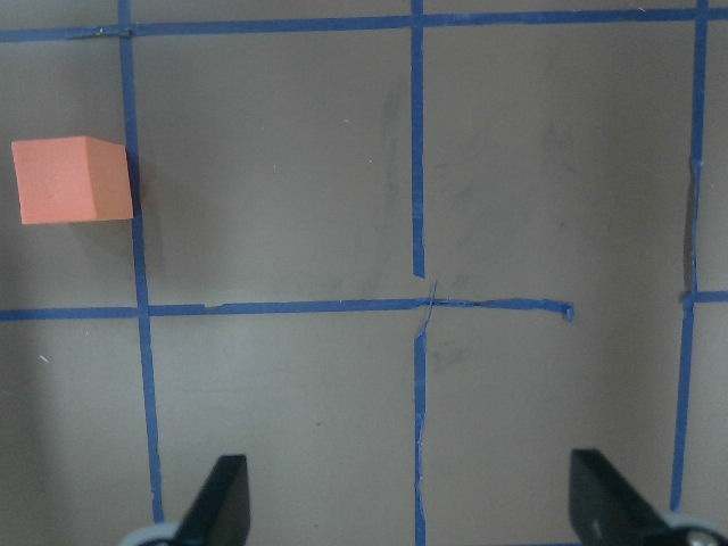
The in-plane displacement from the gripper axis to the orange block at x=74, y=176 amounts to 233 mm to the left and 107 mm up.
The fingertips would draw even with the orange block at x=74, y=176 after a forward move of 244 mm.
